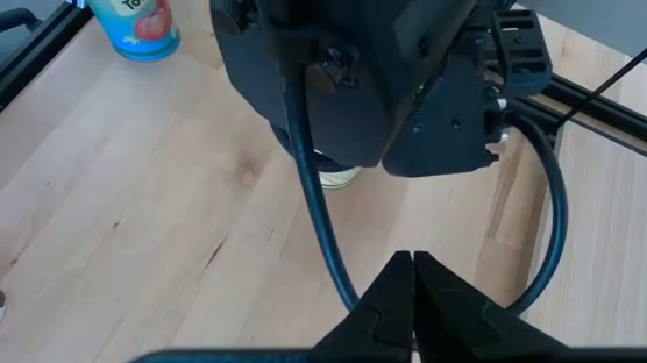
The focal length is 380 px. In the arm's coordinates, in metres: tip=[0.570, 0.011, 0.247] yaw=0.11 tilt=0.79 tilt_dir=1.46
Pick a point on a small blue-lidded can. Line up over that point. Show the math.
Small blue-lidded can: at (137, 23)
Where the gripper would land: (323, 337)
Offset right in the picture ≈ -0.193 m
Offset up in the picture ≈ 0.266 m
Picture right, in the arm's axes = (cos(yaw), sin(yaw)) = (cos(0.11), sin(0.11)) = (0.994, 0.110)
Picture up, in the arm's axes = (-sin(yaw), cos(yaw)) = (-0.110, 0.994)
Move = offset right × picture right + offset up × picture up = -0.193 × (0.994, 0.110) + 0.266 × (-0.110, 0.994) = (-0.221, 0.243) m
Target = tip + move = (0.570, 0.011) + (-0.221, 0.243) = (0.349, 0.254) m
Length of the move = √((-0.221)² + 0.243²) = 0.328 m
Lined up to begin with (within 0.02 m)? 0.328 ≥ 0.02, so no
